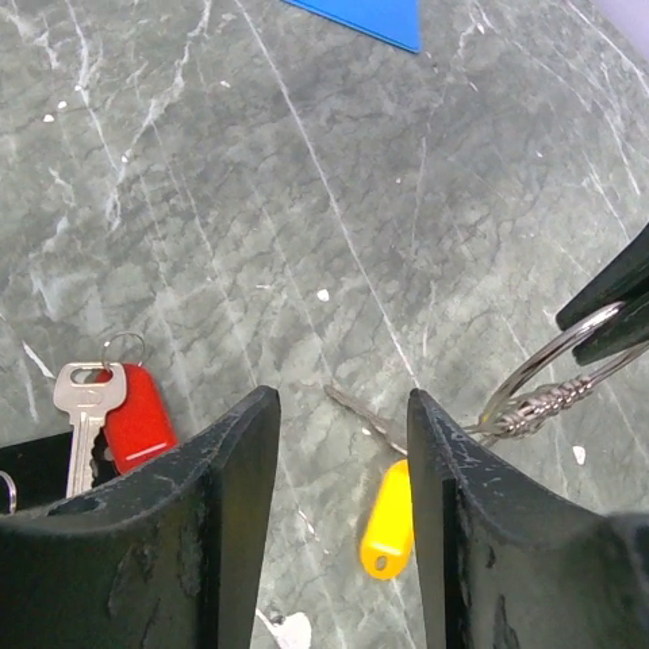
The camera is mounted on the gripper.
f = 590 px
Sliding the camera sideways to centre the red-tagged key at column 138, row 431, which way should it move, left or right?
[A] right
[B] left
B
Is pulling the yellow-tagged key at column 390, row 534 to the left in the photo a way to move it away from the red-tagged key at column 138, row 431?
[A] no
[B] yes
A
Gripper's trailing side when heading for the silver key at column 87, row 399, camera view: right or left?
[A] left
[B] right
B
Suppose the yellow-tagged key at column 390, row 534 is centered in the frame; which way should the camera turn to center the silver key at column 87, row 399 instead, left or right?
[A] right
[B] left
B
